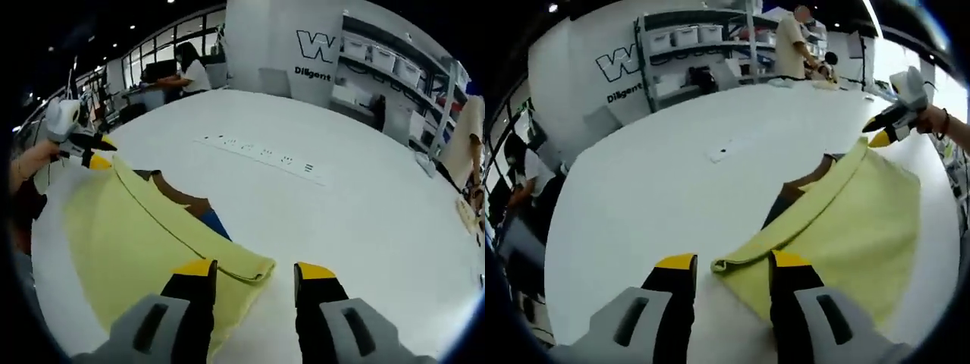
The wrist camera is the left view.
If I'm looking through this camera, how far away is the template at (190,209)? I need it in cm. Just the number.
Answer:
18.9
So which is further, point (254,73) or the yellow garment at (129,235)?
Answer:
point (254,73)
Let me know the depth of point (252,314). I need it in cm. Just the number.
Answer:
11.4
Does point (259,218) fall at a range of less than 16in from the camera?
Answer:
Yes
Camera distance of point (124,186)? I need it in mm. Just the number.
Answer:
211
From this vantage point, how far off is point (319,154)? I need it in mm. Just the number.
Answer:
316
